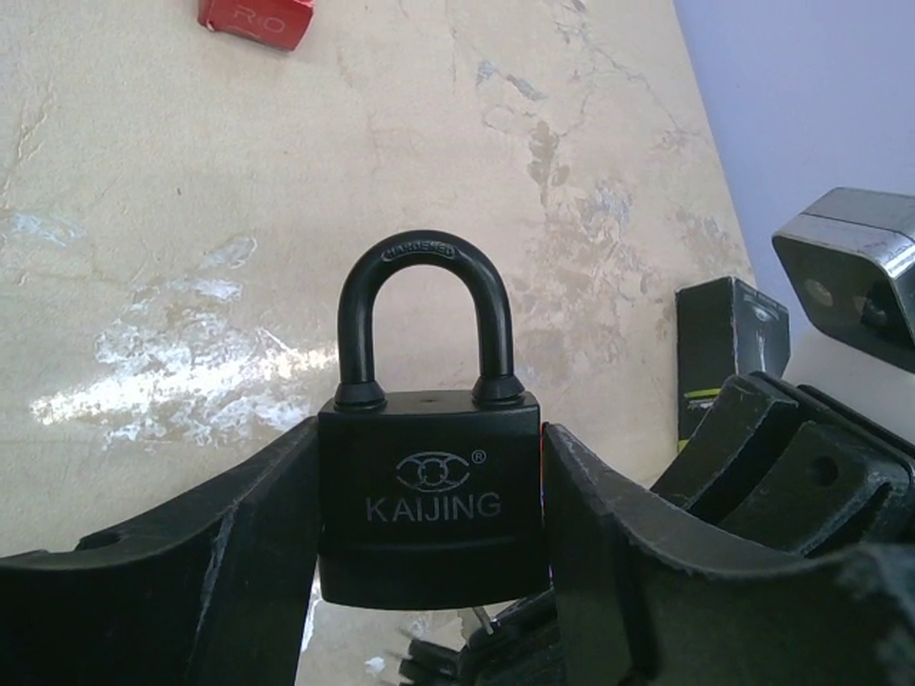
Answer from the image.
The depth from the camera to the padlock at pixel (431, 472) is 125 mm.
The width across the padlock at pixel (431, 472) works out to 51 mm.
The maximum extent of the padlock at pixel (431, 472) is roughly 86 mm.
